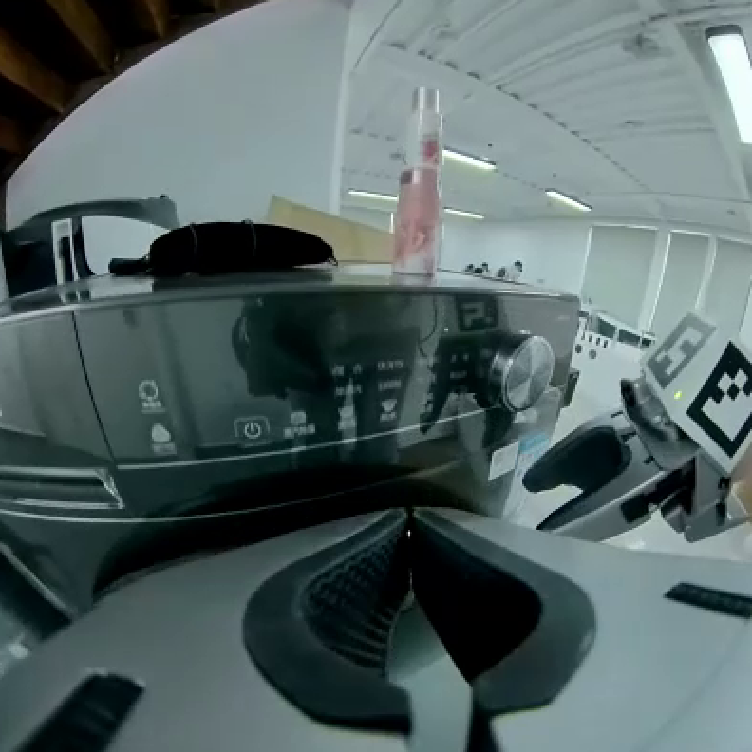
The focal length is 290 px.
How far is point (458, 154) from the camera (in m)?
3.03
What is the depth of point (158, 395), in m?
0.12
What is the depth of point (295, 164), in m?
1.19
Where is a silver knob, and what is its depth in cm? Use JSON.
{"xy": [521, 373], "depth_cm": 21.3}
